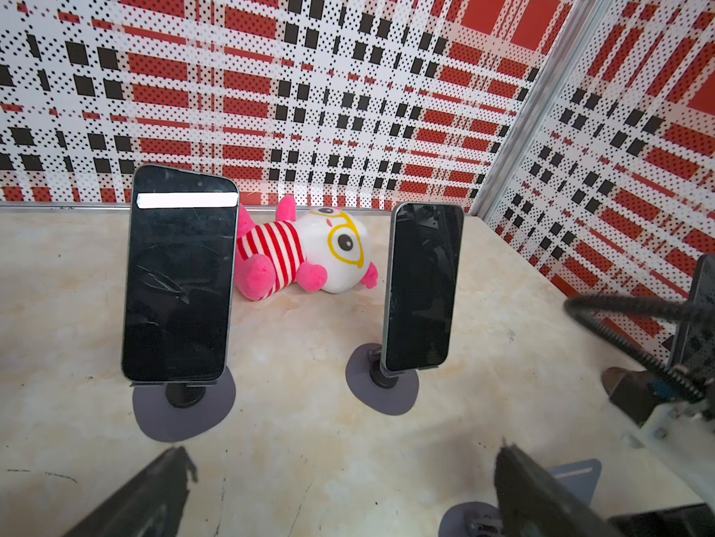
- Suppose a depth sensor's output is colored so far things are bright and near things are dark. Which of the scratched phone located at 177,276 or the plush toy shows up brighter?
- the plush toy
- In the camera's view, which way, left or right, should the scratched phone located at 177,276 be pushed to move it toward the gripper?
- right
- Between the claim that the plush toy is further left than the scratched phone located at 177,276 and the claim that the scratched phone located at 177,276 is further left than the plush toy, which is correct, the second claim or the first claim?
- the second claim
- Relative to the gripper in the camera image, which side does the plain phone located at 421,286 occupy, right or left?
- right
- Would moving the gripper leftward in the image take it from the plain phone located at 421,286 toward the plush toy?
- yes
